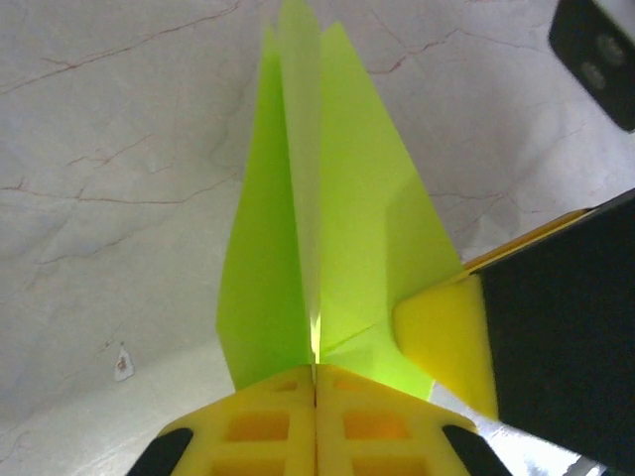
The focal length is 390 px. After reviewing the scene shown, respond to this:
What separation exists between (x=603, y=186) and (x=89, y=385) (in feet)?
0.960

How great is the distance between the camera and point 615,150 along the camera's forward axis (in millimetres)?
251

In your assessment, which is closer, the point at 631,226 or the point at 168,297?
the point at 631,226

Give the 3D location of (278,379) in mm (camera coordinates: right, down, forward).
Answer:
(-7, 29, 81)

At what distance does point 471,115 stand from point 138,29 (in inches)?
5.96

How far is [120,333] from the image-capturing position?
12.1 cm

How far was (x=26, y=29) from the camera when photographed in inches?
4.39

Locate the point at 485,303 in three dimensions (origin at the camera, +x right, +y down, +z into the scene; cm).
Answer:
(4.1, 1.5, 9.2)

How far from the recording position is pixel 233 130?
0.138 m

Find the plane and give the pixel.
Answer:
(336, 198)

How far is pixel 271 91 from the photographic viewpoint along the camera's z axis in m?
0.144

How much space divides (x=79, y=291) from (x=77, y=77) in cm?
6.5

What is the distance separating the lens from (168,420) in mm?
126

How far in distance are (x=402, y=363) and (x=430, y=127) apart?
0.362 ft

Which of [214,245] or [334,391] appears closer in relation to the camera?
[334,391]

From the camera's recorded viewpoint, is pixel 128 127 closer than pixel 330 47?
Yes

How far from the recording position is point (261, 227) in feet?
0.441

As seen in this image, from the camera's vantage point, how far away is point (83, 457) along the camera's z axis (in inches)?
4.54
